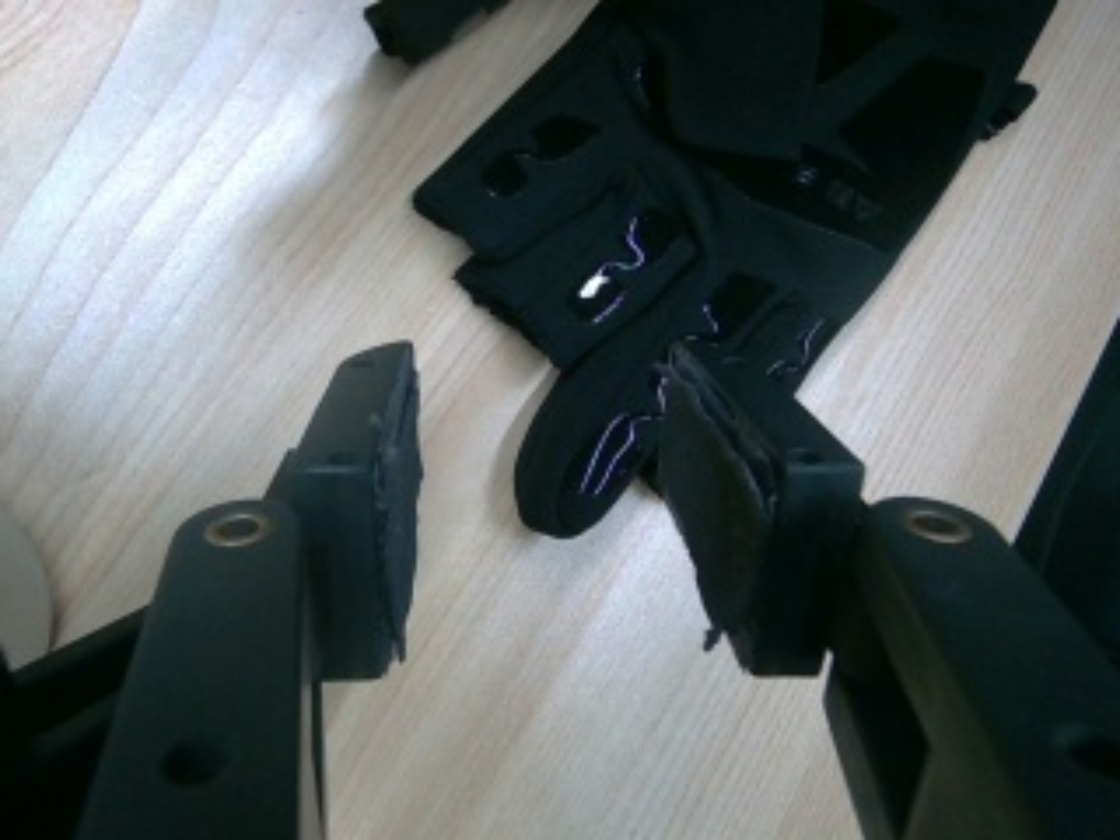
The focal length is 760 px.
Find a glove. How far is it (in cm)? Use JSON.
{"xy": [687, 197], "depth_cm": 17.5}
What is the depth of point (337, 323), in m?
0.172
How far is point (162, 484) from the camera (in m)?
0.160
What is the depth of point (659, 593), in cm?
17.3
